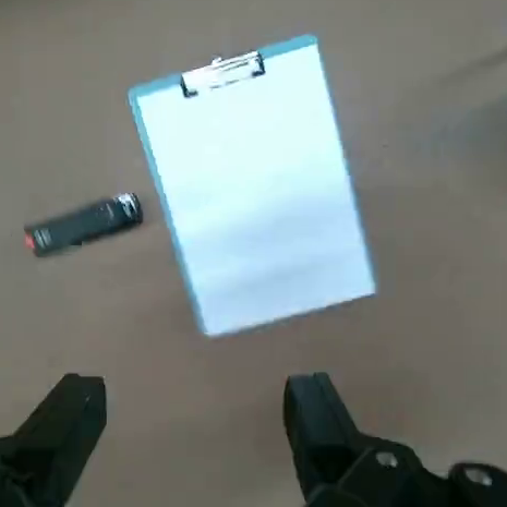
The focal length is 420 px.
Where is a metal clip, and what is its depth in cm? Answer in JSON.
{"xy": [227, 71], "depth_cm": 47.2}
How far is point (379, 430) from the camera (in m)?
0.542
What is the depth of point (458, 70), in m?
0.467
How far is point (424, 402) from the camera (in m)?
0.533
